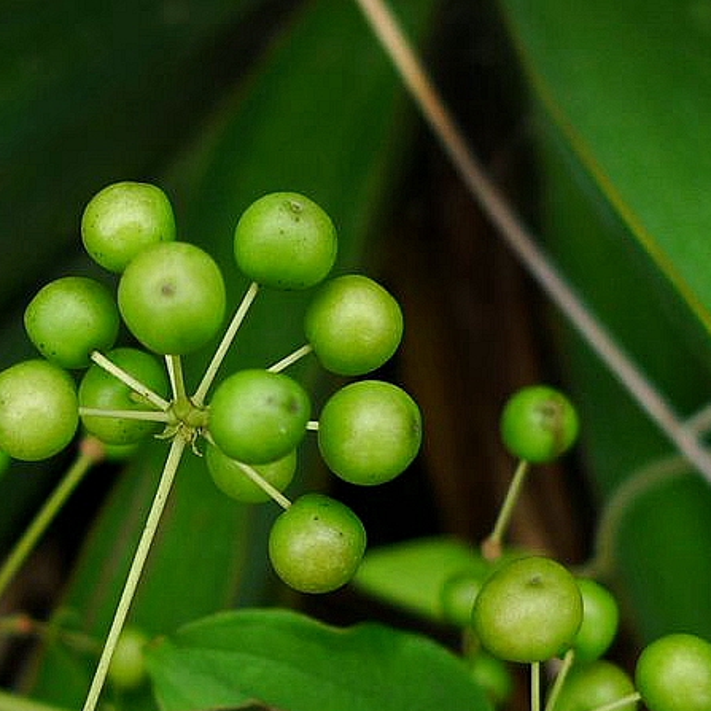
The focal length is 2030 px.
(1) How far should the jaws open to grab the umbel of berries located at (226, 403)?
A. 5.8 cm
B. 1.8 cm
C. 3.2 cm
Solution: C.
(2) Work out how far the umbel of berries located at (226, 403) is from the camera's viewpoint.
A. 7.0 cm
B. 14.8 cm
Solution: B.
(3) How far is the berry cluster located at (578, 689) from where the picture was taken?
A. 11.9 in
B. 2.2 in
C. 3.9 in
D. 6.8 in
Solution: D.
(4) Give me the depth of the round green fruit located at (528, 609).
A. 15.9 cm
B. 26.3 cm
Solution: A.
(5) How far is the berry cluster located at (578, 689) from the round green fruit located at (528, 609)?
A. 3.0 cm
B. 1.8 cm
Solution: B.
